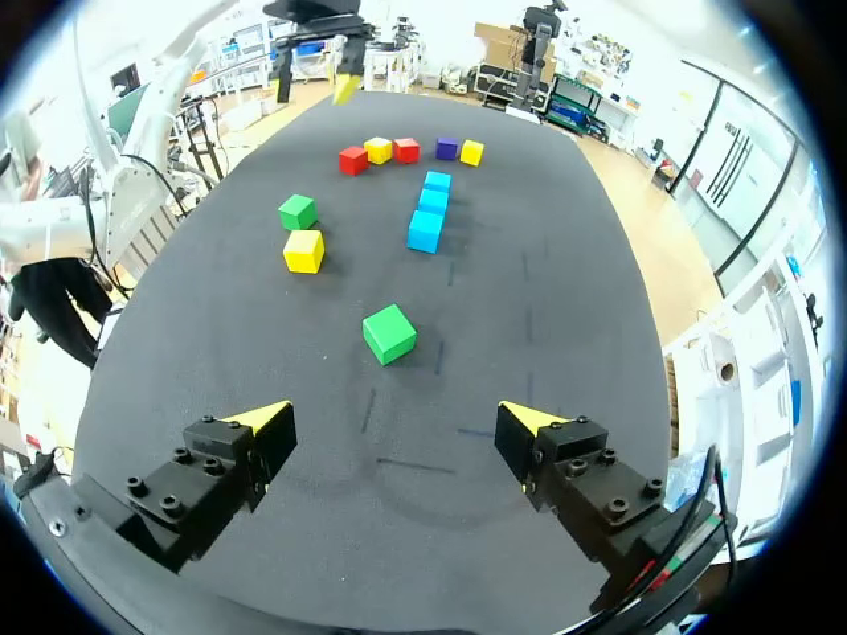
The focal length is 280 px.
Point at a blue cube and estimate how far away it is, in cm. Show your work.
Pixel: (425, 228)
Edge pixels: (409, 227), (439, 235)
Apparent size = √((439 - 409)² + (235 - 227)²) = 31 px
Real size ≈ 3.1 cm
Distance from the camera = focal length · real size / apparent size = 280 · 3.1 / 31 = 28.0 cm
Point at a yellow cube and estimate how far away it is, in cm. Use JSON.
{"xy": [305, 248], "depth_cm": 24.1}
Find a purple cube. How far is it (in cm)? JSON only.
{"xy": [447, 146], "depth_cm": 37.8}
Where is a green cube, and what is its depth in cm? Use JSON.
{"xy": [298, 214], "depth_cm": 26.8}
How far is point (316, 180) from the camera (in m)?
0.350
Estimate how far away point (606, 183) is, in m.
2.006
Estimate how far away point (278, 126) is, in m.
2.143
